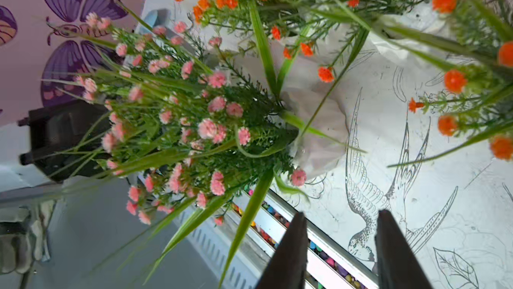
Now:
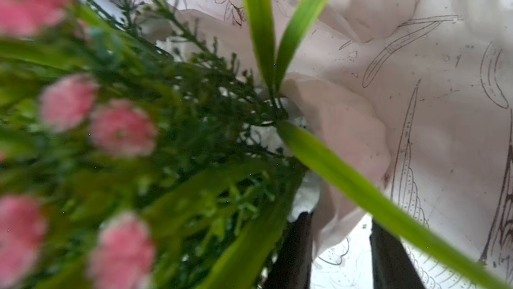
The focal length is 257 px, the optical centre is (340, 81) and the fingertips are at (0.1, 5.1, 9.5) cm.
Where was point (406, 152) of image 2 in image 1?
[354, 130]
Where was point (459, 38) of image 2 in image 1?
[382, 62]
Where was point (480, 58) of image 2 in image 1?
[393, 74]
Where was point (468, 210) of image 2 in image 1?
[386, 159]
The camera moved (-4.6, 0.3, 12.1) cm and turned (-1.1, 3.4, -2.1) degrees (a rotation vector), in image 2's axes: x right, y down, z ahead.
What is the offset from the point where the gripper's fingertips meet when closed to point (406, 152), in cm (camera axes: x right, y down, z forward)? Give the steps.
Match in image 1: (354, 130)
Lens distortion: small
With the camera's turn undone = (354, 130) rotated by (1.1, -3.4, 2.1) degrees = (337, 125)
Shift in x = 337 - 406 = -69 px
Pixels from centre = 337 - 340 = -3 px
Depth = (focal length * move right - pixels from centre * move ahead) / shift = (257 * (-4.6) - (-3) * 12.1) / (-69) = (-1182.2 - (-36.3)) / (-69) = -1145.9 / (-69) = 16.6 cm
Right of the camera ≈ 4.3 cm
Down from the camera ≈ 4.3 cm
From the fingertips = (right, down, depth) - fingertips = (4.3, 4.3, 16.6) - (0.1, 5.1, 9.5) = (4.2, -0.8, 7.1) cm
Between the fingers? no
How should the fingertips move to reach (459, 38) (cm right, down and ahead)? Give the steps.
Match in image 1: (382, 62)
Lens distortion: small
With the camera's turn undone = (382, 62) rotated by (1.1, -3.4, 2.1) degrees = (367, 58)
Shift in x = 367 - 459 = -92 px
Pixels from centre = 367 - 340 = 27 px
Depth = (focal length * move right - pixels from centre * move ahead) / shift = (257 * (-4.6) - 27 * 12.1) / (-92) = (-1182.2 - 326.7) / (-92) = -1508.9 / (-92) = 16.4 cm
Right of the camera ≈ 7.7 cm
Down from the camera ≈ -2.5 cm
From the fingertips = (right, down, depth) - fingertips = (7.7, -2.5, 16.4) - (0.1, 5.1, 9.5) = (7.6, -7.6, 6.9) cm
Between the fingers? no
